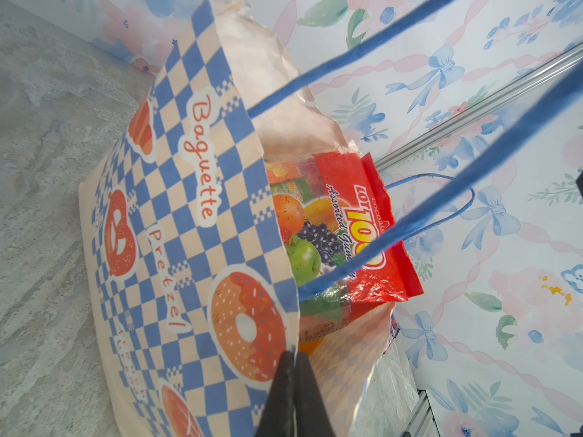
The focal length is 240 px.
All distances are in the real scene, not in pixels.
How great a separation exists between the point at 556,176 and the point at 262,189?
935mm

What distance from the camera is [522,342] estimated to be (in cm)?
65.2

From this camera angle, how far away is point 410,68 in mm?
584

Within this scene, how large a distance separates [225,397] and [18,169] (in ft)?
1.032

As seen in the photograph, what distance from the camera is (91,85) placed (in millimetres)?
347

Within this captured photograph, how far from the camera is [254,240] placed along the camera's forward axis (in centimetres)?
10.1

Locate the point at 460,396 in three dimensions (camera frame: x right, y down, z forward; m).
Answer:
(0.524, 0.516, 0.730)

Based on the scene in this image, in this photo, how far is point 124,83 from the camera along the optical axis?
15.12 inches

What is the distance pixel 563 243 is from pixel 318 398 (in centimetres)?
90.7

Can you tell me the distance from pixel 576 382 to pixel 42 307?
104.4cm

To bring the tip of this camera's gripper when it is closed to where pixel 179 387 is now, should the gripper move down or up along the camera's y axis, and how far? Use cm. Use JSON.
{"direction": "down", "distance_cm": 4.3}

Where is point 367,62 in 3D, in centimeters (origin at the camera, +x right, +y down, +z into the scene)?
(16.8, -32.2, 53.7)

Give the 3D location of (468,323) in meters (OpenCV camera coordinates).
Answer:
(0.553, 0.307, 0.743)

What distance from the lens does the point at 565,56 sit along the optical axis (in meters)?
0.642

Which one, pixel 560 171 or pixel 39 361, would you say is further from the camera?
pixel 560 171

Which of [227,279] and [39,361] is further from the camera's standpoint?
[39,361]

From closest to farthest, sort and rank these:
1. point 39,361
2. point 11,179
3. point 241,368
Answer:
point 241,368
point 39,361
point 11,179

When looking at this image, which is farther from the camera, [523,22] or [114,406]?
[523,22]

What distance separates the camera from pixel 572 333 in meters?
0.592

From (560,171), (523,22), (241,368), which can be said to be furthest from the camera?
(560,171)

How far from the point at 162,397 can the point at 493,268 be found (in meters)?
0.893

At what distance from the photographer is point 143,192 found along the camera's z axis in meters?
0.154

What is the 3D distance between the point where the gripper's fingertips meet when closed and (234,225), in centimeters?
5.8

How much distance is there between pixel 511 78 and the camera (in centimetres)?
68.7

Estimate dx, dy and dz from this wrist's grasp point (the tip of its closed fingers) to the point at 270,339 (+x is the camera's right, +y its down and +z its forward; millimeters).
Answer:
(-11, -5, 6)

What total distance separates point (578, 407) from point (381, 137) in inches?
32.83

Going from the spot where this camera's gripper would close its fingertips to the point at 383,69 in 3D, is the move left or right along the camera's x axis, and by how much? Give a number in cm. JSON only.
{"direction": "right", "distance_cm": 21.1}
